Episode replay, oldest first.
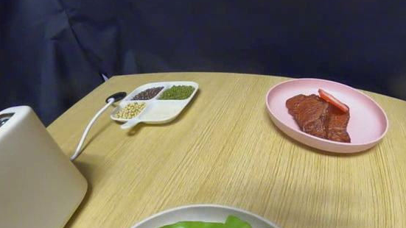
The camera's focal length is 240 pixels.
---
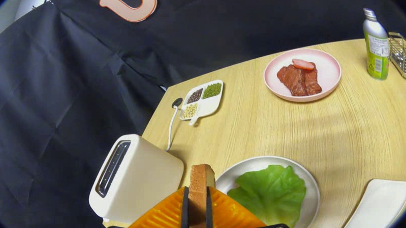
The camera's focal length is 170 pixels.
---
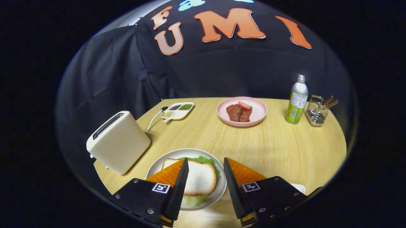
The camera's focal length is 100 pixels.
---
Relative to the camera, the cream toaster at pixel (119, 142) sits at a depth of 21.5cm.
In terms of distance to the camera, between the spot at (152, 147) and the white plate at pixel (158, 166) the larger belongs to the spot at (152, 147).
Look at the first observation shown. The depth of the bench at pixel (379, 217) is 19.2cm.
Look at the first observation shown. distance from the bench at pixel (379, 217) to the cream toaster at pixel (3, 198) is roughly 39.8cm
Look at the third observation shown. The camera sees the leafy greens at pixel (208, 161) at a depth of 22.5cm.
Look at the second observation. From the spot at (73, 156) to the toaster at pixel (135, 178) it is 74.6cm.
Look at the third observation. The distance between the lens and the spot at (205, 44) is 47.3cm.
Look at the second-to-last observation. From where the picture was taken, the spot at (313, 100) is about 29.6cm away.
